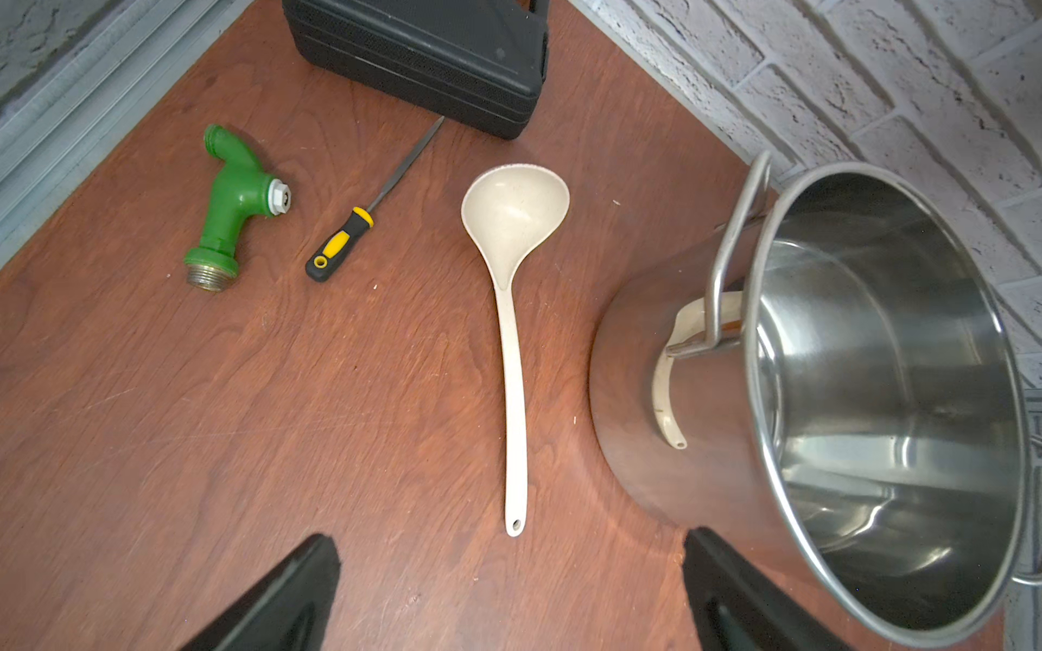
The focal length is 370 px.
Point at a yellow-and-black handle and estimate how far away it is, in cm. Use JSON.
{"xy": [327, 259], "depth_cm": 26.6}
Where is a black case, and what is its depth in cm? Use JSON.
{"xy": [453, 55], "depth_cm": 26.6}
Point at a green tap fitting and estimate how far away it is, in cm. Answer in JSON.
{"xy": [247, 193], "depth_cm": 24.7}
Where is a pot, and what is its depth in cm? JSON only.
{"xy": [808, 403], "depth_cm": 36.9}
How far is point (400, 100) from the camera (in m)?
0.313
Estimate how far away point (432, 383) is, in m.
0.291
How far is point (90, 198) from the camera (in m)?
0.239
